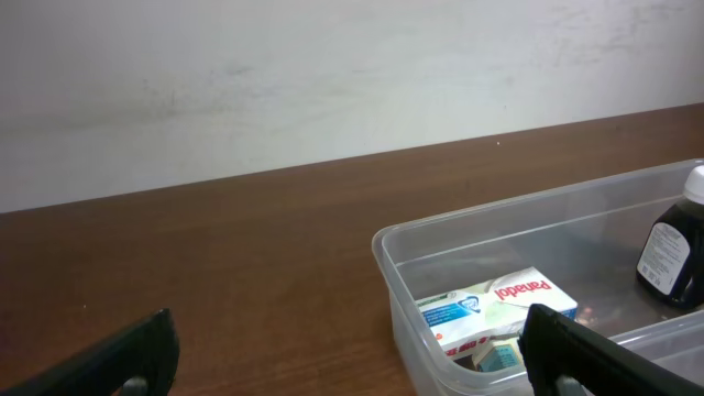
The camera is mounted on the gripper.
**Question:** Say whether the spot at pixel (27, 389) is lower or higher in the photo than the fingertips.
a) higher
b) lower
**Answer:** b

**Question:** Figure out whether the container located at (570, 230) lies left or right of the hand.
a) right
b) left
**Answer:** a

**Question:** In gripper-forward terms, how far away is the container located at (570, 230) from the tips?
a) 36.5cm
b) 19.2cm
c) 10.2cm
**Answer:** b

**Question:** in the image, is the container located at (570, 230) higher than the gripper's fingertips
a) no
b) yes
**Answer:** b

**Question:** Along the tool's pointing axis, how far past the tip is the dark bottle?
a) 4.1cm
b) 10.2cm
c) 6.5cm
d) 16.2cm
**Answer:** d

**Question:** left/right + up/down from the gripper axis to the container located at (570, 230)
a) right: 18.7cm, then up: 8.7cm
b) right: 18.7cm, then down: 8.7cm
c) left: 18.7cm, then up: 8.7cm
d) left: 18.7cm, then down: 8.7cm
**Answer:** b

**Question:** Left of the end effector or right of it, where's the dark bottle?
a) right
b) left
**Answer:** a

